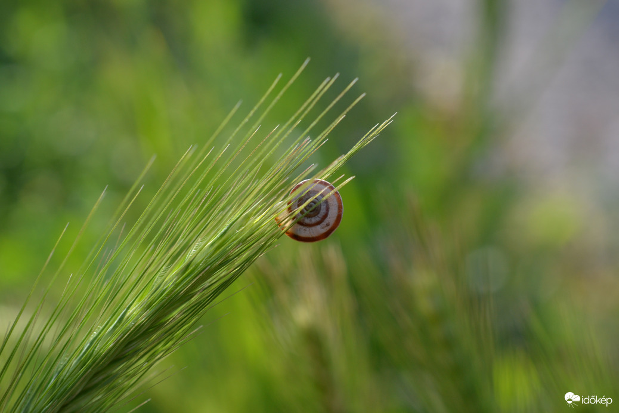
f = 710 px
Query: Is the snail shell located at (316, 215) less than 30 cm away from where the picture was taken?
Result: Yep.
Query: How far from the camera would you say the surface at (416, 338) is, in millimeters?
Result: 187 mm.
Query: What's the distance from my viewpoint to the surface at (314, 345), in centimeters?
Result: 18.2 cm.
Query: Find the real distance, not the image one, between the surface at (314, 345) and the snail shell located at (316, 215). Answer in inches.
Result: 2.3 in.
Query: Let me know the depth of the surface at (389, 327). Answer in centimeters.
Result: 20.0 cm.
